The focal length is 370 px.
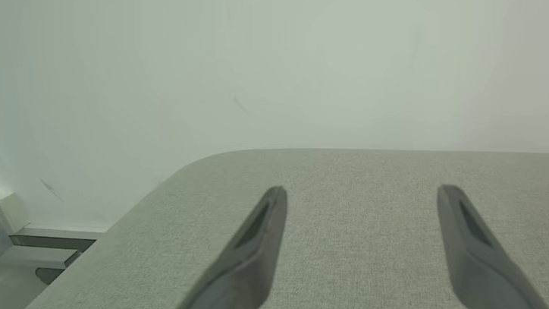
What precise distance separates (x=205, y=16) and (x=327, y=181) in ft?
1.349

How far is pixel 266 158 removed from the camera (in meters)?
0.524

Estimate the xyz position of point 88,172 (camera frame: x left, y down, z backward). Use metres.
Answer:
(0.395, 0.042, -0.890)

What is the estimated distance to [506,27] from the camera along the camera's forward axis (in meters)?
0.550

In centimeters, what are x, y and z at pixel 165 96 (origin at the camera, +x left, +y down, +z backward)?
(19.9, -10.8, -76.5)

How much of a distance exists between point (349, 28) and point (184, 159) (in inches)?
16.56

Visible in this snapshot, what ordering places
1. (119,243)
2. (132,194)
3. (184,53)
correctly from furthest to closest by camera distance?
(132,194) > (184,53) > (119,243)

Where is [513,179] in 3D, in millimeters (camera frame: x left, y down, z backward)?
(-266, 26, -365)

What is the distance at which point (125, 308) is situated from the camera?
11.93 inches

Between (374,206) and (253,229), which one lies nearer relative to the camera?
(253,229)

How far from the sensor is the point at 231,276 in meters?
0.080

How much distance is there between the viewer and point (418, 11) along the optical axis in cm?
58.4

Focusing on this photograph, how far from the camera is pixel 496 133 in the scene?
0.612 meters

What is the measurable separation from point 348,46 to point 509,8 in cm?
27.1

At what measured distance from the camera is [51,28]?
0.774m

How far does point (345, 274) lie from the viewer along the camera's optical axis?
0.281m

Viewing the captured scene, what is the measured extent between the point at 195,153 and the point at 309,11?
1.176ft

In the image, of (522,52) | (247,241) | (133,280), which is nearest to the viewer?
(247,241)

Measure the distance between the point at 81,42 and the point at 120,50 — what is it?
0.245 feet

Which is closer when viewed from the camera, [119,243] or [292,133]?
[119,243]

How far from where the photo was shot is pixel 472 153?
0.452 m

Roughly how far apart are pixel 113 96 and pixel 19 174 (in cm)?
34.3

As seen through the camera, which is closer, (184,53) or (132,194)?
(184,53)
